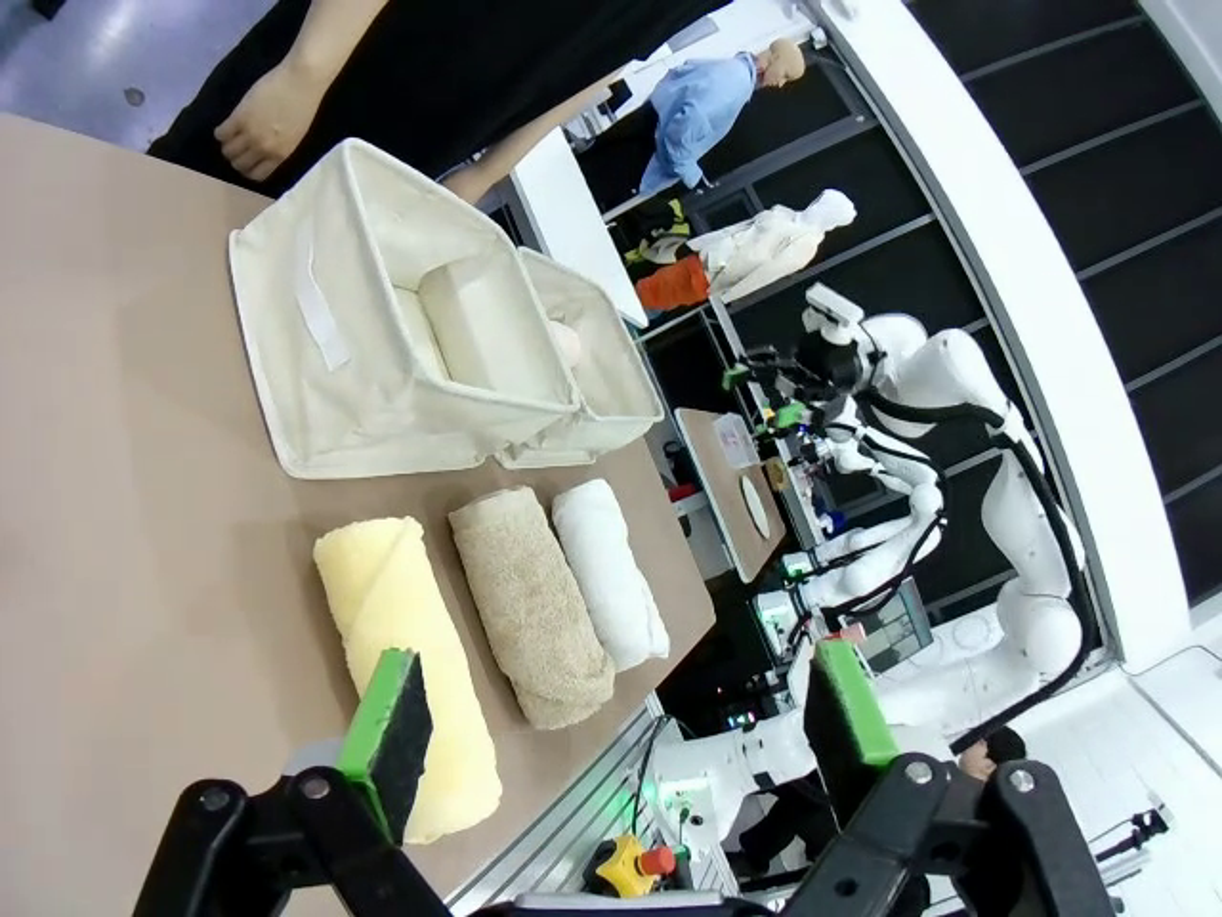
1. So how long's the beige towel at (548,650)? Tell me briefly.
It's 20.5 cm long.
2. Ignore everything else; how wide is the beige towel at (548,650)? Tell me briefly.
About 8.8 cm across.
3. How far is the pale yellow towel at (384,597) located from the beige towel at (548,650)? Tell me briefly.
Just about 18.3 cm.
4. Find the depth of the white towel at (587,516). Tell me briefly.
That's 77.8 cm.
